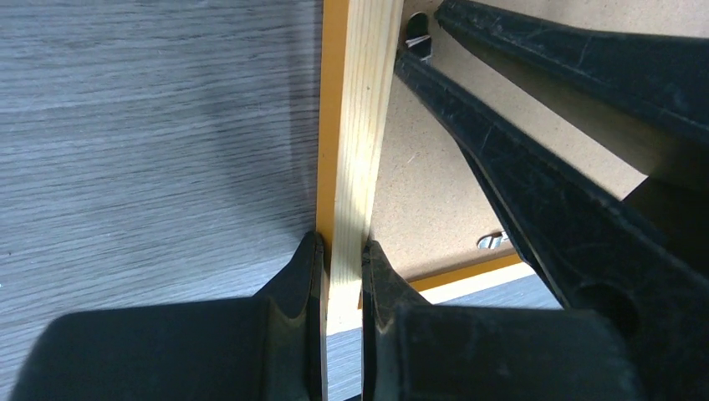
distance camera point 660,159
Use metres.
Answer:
0.077m
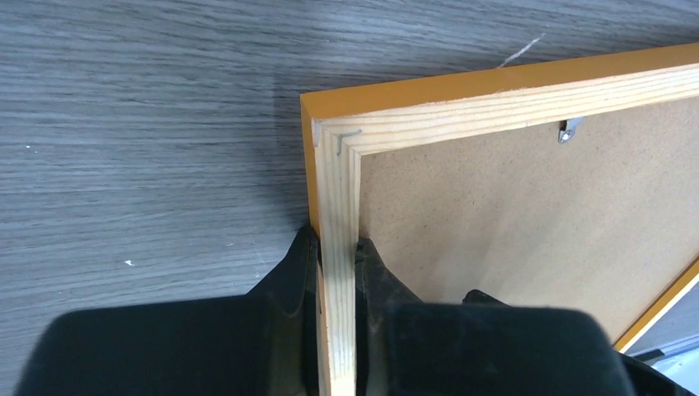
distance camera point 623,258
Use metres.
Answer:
0.260m
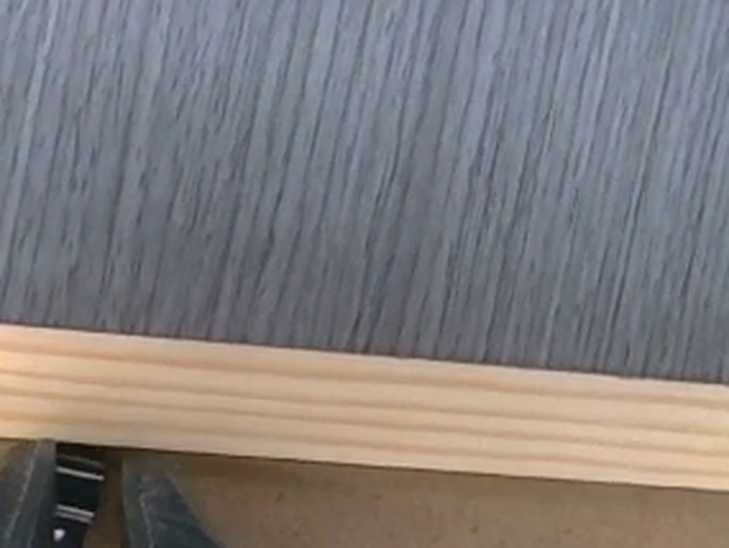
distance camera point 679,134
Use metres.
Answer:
0.191m
